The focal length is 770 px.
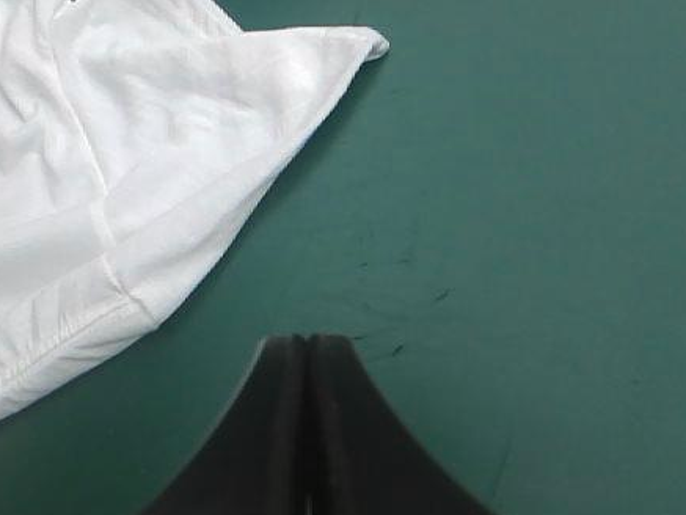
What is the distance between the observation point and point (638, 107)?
1.257 feet

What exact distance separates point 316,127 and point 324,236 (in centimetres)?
5.3

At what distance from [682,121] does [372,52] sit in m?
0.151

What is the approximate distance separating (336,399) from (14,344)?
309 millimetres

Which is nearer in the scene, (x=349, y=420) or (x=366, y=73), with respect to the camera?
(x=349, y=420)

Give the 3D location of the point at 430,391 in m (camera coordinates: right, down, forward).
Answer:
(0.039, 0.060, 0.362)

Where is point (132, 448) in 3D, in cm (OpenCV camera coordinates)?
(-9.8, 8.8, 36.5)

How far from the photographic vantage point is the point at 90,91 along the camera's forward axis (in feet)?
1.314

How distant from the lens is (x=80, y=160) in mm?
392

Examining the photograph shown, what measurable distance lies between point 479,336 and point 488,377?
1.8 cm

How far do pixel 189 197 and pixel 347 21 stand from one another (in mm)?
127

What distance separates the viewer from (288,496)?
8.0 centimetres

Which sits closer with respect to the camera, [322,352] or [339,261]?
[322,352]

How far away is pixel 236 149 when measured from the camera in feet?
1.268

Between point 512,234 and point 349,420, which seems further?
point 512,234

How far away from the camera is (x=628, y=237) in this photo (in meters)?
0.371

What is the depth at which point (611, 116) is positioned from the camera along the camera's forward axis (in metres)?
0.383

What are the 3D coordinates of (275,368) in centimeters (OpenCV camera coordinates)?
(-0.9, 1.5, 10.7)

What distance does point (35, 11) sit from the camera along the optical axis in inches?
16.16

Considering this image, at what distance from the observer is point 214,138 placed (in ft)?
1.279

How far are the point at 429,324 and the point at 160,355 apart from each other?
128mm
